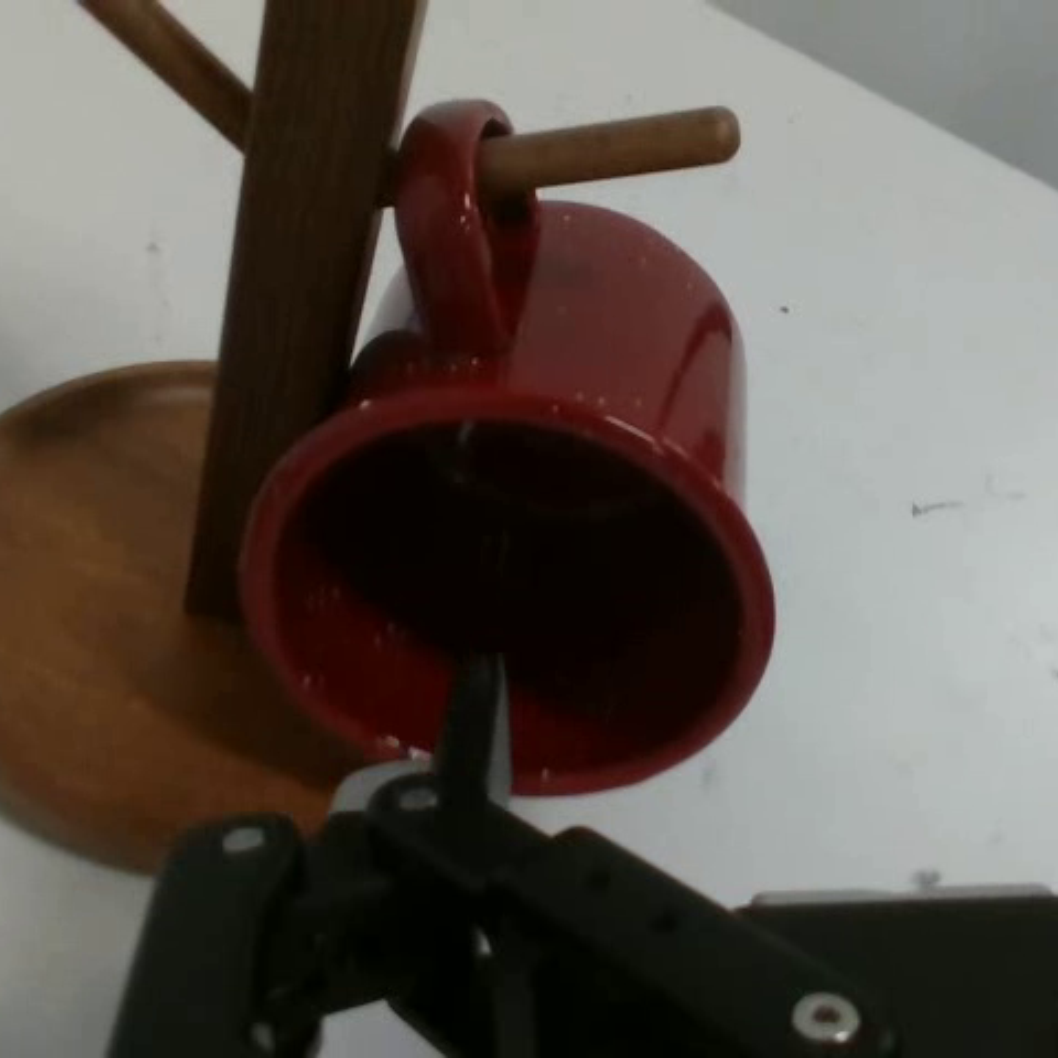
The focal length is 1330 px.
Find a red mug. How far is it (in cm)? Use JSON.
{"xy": [519, 486], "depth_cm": 31.9}
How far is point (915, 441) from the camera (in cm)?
47.3
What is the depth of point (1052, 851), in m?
0.36
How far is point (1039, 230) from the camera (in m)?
0.61
